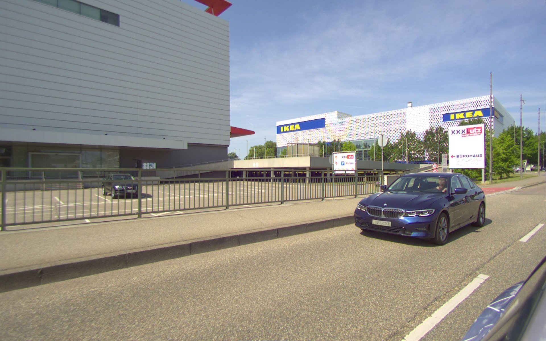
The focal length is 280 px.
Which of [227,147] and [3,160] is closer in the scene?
[3,160]

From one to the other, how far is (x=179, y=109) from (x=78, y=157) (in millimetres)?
14979

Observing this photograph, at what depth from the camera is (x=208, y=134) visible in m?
46.9

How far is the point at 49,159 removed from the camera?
3274cm

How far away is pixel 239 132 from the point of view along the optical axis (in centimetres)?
5121

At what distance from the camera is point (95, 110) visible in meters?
36.1

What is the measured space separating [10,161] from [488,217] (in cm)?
4166

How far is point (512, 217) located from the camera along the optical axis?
8.79 m

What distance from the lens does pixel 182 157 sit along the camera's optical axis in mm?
44507

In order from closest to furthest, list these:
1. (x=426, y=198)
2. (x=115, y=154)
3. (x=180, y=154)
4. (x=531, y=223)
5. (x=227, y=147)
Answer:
(x=426, y=198), (x=531, y=223), (x=115, y=154), (x=180, y=154), (x=227, y=147)

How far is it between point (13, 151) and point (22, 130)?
585cm

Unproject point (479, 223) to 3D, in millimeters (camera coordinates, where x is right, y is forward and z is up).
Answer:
(5594, 7509, -1436)

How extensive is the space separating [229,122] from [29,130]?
27108 millimetres

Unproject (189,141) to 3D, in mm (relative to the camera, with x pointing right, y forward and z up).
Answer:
(-12578, 44704, 3955)

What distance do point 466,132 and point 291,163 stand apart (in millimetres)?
19827

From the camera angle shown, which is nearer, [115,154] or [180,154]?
[115,154]

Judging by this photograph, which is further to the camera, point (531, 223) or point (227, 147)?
point (227, 147)

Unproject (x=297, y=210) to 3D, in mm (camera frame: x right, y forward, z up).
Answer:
(859, 8508, -1265)

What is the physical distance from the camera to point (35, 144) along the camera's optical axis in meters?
32.5

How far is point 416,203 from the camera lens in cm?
577

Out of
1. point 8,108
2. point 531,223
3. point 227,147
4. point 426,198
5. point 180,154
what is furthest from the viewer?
point 227,147

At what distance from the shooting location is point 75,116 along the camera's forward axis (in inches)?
1364

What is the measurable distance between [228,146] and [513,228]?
148ft
